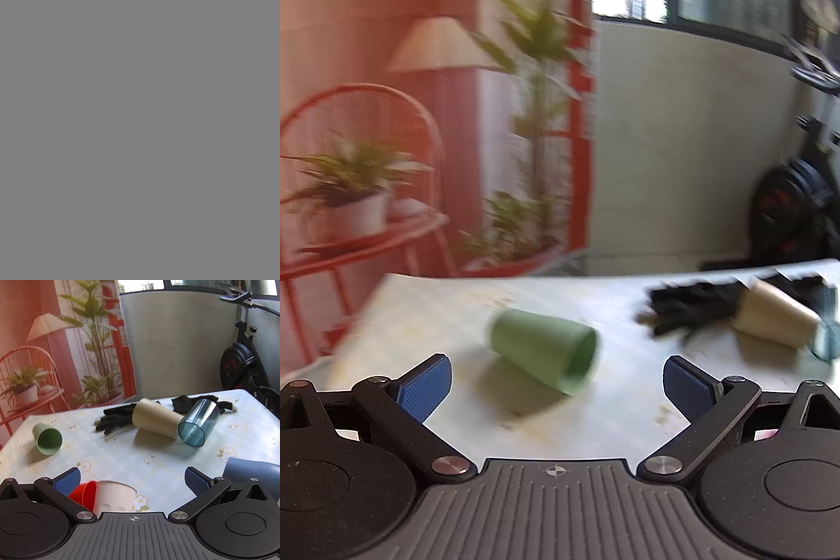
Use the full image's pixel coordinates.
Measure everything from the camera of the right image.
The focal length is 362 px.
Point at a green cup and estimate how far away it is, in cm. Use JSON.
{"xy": [547, 351], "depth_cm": 33.5}
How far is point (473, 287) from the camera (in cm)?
52.7
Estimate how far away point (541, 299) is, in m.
0.50
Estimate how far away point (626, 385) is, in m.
0.37
